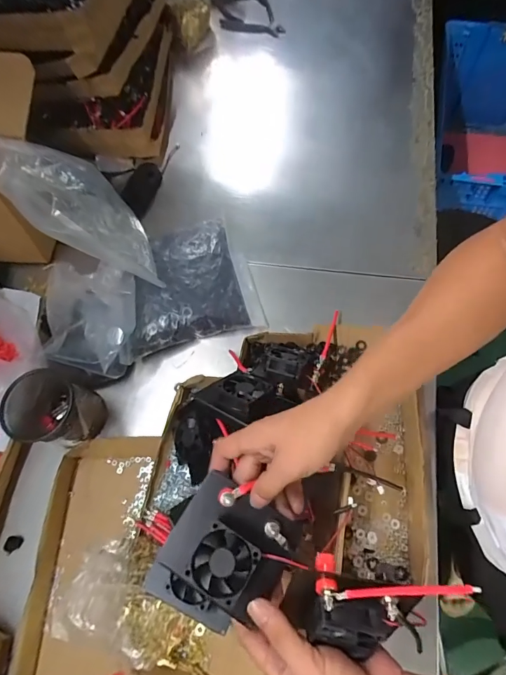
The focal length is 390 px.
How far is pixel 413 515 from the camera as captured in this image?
18.96 inches

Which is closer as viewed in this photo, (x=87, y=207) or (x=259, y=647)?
(x=259, y=647)

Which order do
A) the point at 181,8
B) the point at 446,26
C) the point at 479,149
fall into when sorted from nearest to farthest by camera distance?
the point at 181,8 → the point at 446,26 → the point at 479,149

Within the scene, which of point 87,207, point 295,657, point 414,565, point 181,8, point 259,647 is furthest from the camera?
point 181,8

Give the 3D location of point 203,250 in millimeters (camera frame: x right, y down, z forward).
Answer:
(-77, -138, 616)

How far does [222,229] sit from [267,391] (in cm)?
32.7

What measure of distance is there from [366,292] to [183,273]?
0.920 feet

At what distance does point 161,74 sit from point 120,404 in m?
0.650

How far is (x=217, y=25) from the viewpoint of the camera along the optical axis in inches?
34.11

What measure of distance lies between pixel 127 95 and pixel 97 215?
0.330 meters

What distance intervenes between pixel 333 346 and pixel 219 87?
2.142 ft

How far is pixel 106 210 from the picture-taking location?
1.829 feet

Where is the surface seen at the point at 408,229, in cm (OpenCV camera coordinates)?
(26.5, -18.4, 64.0)

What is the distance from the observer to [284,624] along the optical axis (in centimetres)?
30.1

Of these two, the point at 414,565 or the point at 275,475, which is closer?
the point at 275,475

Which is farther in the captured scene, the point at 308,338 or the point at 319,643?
the point at 308,338

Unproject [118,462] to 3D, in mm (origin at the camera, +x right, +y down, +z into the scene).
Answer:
(-181, 168, 547)

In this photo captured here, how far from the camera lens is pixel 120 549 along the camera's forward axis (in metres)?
0.436

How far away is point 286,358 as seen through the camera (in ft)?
1.657

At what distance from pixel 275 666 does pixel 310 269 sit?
1.610ft

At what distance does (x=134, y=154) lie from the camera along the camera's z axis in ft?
2.350

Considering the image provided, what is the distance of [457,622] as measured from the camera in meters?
1.094

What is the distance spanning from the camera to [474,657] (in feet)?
3.378
